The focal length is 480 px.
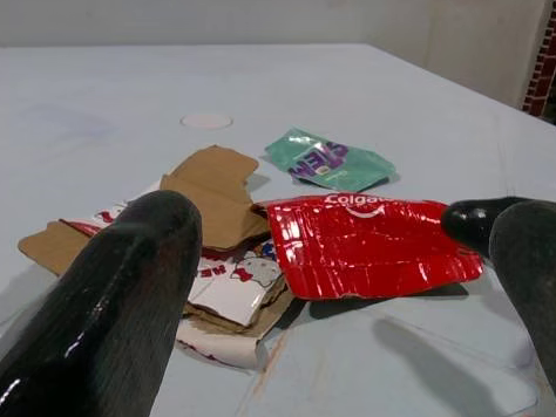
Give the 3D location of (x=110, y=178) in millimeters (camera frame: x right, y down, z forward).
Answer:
(-118, -22, 348)

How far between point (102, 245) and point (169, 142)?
0.35 m

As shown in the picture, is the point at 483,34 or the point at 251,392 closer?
the point at 251,392

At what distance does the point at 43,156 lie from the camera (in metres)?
0.38

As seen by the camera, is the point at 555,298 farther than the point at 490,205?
No

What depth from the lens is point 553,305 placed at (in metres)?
0.08

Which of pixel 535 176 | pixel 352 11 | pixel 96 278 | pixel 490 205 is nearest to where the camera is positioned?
pixel 96 278

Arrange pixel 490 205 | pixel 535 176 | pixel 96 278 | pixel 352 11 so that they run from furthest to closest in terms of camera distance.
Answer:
1. pixel 352 11
2. pixel 535 176
3. pixel 490 205
4. pixel 96 278

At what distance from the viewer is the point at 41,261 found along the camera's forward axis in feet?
0.70

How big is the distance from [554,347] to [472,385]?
13.6 cm

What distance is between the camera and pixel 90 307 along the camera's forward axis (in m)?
0.06

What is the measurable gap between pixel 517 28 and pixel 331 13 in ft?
1.47

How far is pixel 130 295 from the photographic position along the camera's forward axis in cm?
6.9

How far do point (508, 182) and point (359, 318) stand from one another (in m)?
0.22

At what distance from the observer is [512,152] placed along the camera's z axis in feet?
1.44

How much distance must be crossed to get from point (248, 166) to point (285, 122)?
0.15 m

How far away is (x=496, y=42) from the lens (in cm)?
97.2

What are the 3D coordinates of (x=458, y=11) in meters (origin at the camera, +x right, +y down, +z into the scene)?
(0.359, -0.395, 0.904)

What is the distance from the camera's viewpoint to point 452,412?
189 mm

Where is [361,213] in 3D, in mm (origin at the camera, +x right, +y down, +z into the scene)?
(47, 3, 262)

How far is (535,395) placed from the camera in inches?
7.75

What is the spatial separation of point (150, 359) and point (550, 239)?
0.231 ft
